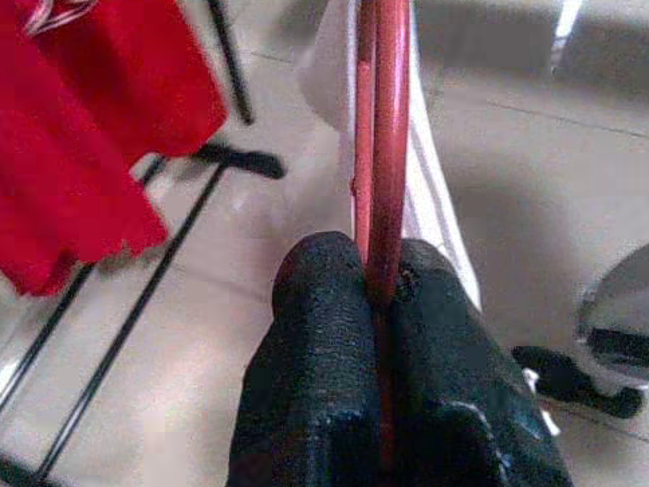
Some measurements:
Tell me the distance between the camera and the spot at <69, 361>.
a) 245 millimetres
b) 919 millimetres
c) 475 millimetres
b
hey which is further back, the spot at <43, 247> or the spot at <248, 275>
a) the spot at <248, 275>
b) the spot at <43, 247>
a
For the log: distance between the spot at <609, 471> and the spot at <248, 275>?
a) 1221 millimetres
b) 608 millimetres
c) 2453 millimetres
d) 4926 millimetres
b
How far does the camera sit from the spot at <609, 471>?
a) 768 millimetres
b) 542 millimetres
a
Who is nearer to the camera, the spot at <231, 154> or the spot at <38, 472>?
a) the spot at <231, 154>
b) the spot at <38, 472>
b
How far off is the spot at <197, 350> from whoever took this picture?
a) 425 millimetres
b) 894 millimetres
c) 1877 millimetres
b
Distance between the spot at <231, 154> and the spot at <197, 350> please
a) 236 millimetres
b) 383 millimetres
b
